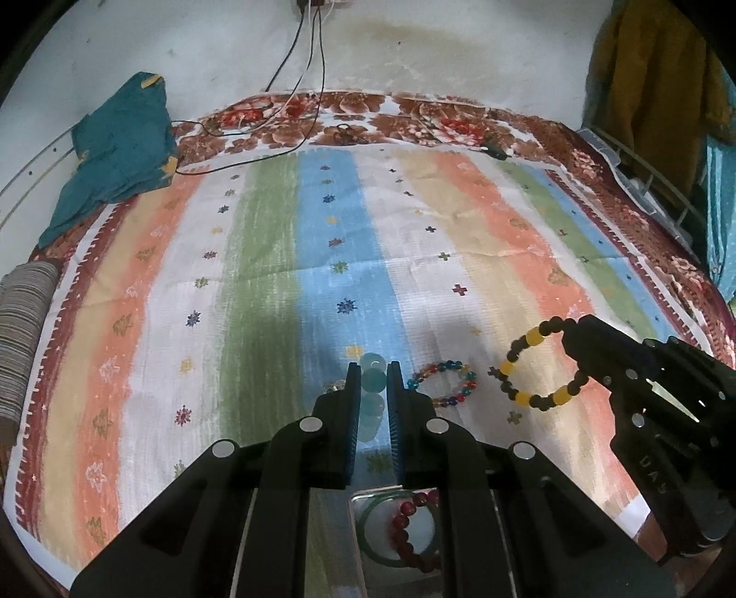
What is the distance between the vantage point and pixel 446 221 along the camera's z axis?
17.51 inches

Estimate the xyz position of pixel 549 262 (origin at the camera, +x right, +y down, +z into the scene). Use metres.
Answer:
(0.301, -0.070, 0.411)

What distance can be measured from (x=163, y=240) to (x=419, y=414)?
0.489 meters

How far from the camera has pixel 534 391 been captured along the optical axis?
0.882 ft

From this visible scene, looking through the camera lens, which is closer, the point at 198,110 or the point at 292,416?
the point at 292,416

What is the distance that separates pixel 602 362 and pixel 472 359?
19.3 centimetres

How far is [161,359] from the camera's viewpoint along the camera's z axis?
0.833ft

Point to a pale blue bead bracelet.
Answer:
(371, 400)

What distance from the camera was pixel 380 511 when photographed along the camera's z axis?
0.190 meters

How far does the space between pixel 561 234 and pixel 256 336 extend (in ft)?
1.923

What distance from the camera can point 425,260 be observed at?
380 millimetres

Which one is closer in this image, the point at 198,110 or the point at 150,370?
the point at 150,370

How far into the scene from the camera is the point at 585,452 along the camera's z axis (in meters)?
0.217

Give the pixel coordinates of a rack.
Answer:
(644, 183)

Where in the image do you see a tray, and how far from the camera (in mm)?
(363,528), 180 mm

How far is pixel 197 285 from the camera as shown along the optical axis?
32.3 centimetres

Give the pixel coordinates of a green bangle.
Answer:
(375, 547)

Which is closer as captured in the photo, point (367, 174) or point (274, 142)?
point (367, 174)

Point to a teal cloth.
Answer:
[120, 152]

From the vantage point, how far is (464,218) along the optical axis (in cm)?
45.9

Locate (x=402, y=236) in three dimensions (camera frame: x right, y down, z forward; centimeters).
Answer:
(4.3, -9.9, 40.9)

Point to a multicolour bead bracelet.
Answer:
(444,384)

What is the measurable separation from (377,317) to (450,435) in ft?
0.822
